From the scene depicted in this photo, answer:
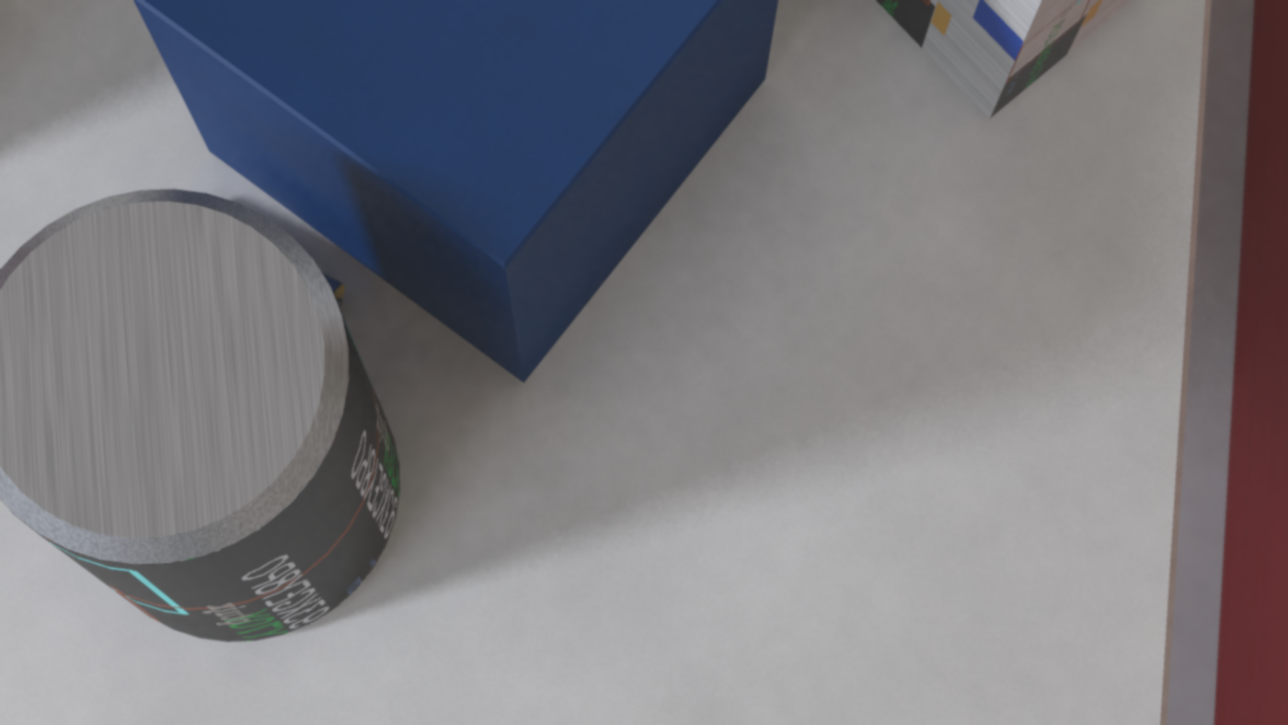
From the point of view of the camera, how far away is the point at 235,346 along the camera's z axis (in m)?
0.412

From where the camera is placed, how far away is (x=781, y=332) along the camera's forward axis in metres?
0.528

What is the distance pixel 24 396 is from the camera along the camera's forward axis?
408mm

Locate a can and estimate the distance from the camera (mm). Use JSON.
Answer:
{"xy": [192, 415], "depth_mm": 408}

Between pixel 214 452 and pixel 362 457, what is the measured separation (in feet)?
0.151

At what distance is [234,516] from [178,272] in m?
0.049

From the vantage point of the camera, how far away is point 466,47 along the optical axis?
449 millimetres

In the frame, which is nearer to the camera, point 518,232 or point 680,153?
point 518,232

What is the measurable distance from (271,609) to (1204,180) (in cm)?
87.3

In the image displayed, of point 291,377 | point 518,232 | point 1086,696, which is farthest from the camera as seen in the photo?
point 1086,696

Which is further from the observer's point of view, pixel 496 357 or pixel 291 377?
pixel 496 357

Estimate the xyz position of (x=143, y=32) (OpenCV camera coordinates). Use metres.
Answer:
(-0.126, -0.083, 0.547)

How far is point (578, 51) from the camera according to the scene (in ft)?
1.474

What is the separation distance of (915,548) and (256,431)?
0.579 ft

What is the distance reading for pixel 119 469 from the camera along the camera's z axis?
1.328ft

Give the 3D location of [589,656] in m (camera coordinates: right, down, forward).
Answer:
(-0.013, 0.068, 0.507)

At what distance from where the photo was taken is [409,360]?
1.723 feet

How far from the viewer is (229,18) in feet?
1.478
